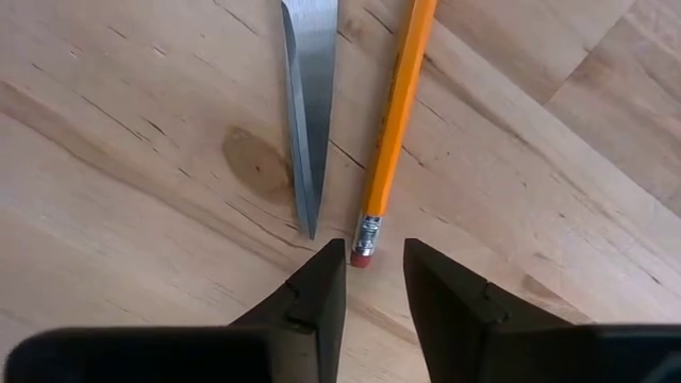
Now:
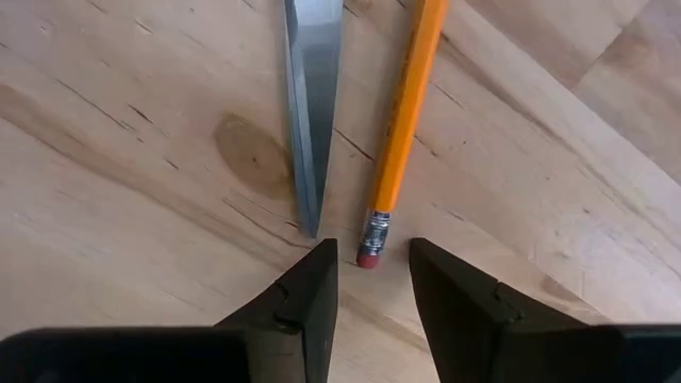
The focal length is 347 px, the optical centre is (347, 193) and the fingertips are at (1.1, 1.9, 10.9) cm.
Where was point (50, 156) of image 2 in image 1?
[74, 164]
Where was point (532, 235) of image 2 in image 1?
[513, 237]
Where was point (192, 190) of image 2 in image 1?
[201, 195]
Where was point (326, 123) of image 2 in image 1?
[322, 137]
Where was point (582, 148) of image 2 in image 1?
[555, 157]
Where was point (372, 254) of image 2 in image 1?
[364, 255]
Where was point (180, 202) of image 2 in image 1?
[189, 206]
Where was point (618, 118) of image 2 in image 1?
[588, 131]
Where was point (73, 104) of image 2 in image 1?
[97, 119]
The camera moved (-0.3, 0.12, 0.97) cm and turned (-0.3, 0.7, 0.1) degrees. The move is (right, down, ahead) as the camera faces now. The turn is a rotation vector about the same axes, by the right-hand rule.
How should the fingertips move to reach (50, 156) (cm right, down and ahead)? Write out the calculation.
Match in image 1: (74, 164)
Lens distortion: small
With the camera's turn undone = (74, 164) rotated by (0.3, -0.7, -0.1) degrees = (67, 162)
Parallax in x = 67 - 50 = 17 px
Pixels from centre = 67 - 347 = -280 px
Depth = (focal length · move right - pixels from centre · move ahead) / parallax = (347 · (-0.3) - (-280) · 0.97) / 17 = (-104.1 - (-271.6)) / 17 = 167.5 / 17 = 9.9 cm
Right of the camera ≈ -8.6 cm
Down from the camera ≈ -1.1 cm
From the fingertips = (right, down, depth) - fingertips = (-8.6, -1.1, 9.9) - (1.1, 1.9, 10.9) = (-9.7, -3.0, -1.0) cm
Between the fingers? no
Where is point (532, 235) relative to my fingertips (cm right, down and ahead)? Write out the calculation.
Match in image 1: (513, 237)
Lens distortion: small
With the camera's turn undone = (513, 237) rotated by (0.3, -0.7, -0.1) degrees = (508, 235)
Parallax in x = 508 - 532 = -24 px
Pixels from centre = 508 - 347 = 161 px
Depth = (focal length · move right - pixels from centre · move ahead) / parallax = (347 · (-0.3) - 161 · 0.97) / (-24) = (-104.1 - 156.17) / (-24) = -260.27 / (-24) = 10.8 cm
Right of the camera = (x - centre x) · depth / focal length = (532 - 347) · 10.8 / 347 = 5.8 cm
Down from the camera = (y - centre y) · depth / focal length = (235 - 193) · 10.8 / 347 = 1.3 cm
From the fingertips = (right, down, depth) - fingertips = (5.8, 1.3, 10.8) - (1.1, 1.9, 10.9) = (4.7, -0.6, -0.1) cm
Between the fingers? maybe
